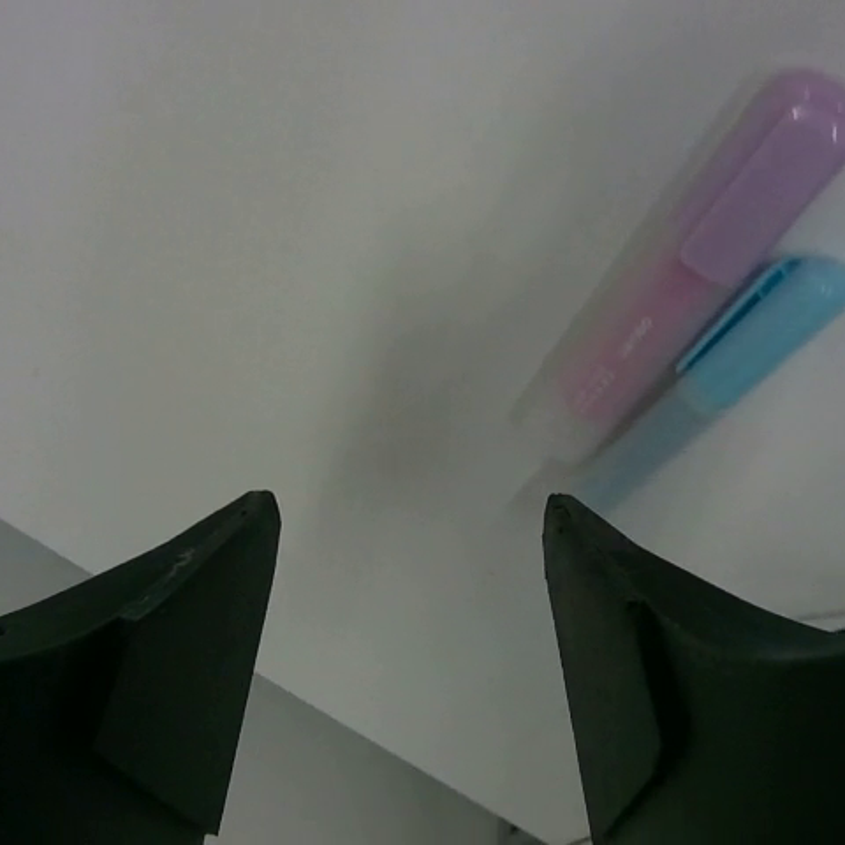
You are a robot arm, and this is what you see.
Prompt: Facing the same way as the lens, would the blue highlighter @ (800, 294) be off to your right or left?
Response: Right

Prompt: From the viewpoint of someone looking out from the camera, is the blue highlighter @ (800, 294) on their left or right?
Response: Right

